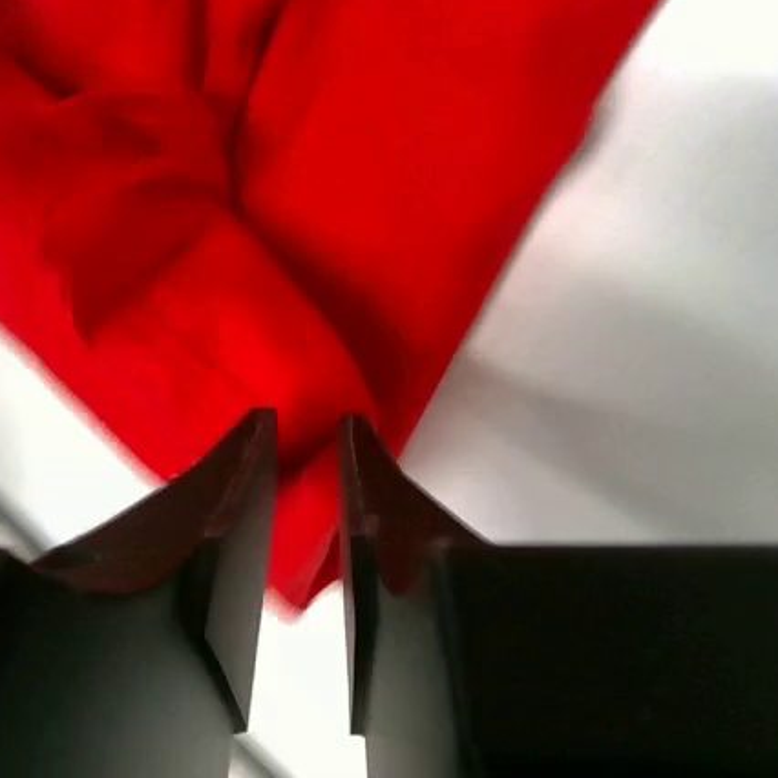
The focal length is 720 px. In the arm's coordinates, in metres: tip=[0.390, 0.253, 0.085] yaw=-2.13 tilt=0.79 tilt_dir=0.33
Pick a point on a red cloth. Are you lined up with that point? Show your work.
Red cloth: pixel (260, 137)
Going straight down, the gripper lands at: (455, 338)
Gap right in the picture: about -0.068 m
Gap up in the picture: about 0.047 m
Picture right, in the arm's axes = (cos(yaw), sin(yaw)) = (cos(-2.13), sin(-2.13)) = (-0.531, -0.848)
Picture up, in the arm's axes = (-sin(yaw), cos(yaw)) = (0.848, -0.531)
Move = gap right * picture right + gap up * picture up = -0.068 * (-0.531, -0.848) + 0.047 * (0.848, -0.531) = (0.076, 0.033) m
New position = tip + move = (0.390, 0.253) + (0.076, 0.033) = (0.466, 0.286) m
Distance to move = sqrt(0.076^2 + 0.033^2) = 0.083 m
Lined up (within 0.02 m)? 0.083 >= 0.02, so no
